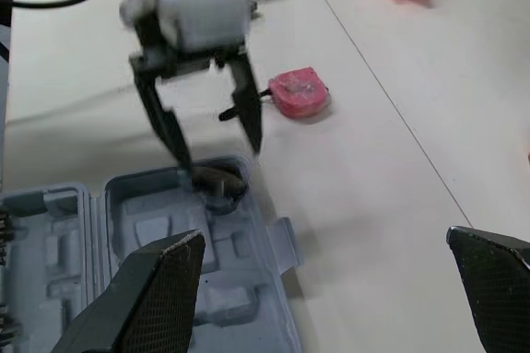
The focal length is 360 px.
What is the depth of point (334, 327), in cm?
27.4
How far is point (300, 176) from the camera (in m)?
0.347
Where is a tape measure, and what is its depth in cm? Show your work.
Location: (299, 91)
Edges: (275, 104), (323, 84)
Span in pixels = √((323 − 275)² + (104 − 84)²) = 52 px
Real span ≈ 5.8 cm
Distance = focal length × real span / span in pixels = 360 × 5.8 / 52 = 40.2 cm
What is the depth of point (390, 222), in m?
0.333
